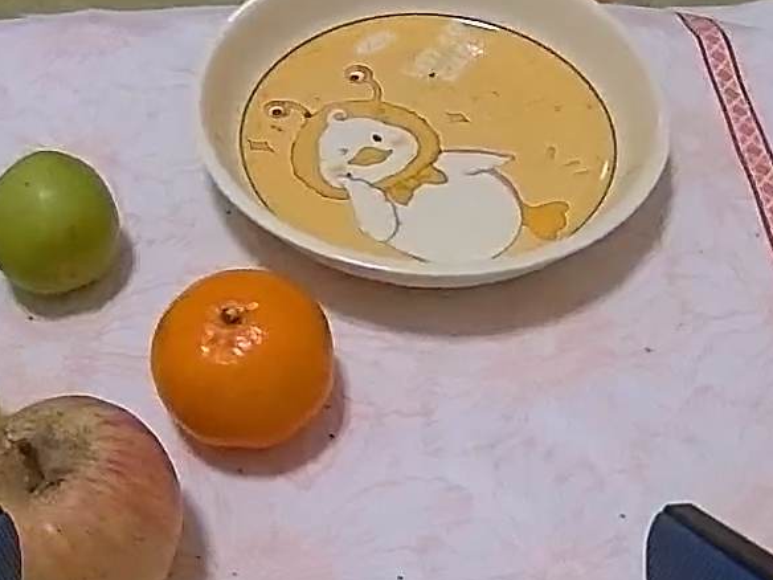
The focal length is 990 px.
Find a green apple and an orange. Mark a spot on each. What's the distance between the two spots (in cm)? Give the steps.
Green apple: at (49, 224), depth ≈ 35.0 cm
Orange: at (242, 358), depth ≈ 30.9 cm
Difference across the image ≈ 8.7 cm
Depth difference = 35.0 - 30.9 = 4.1 cm
Distance = √(difference across the image² + depth difference²) = √(8.7² + 4.1²) = 9.6 cm
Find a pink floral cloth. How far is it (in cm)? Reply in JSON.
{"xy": [508, 522], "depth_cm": 31.7}
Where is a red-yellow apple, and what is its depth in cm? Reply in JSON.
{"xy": [65, 510], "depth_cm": 25.7}
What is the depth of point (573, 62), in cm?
43.8
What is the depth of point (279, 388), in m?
0.311
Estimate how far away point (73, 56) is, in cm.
46.8
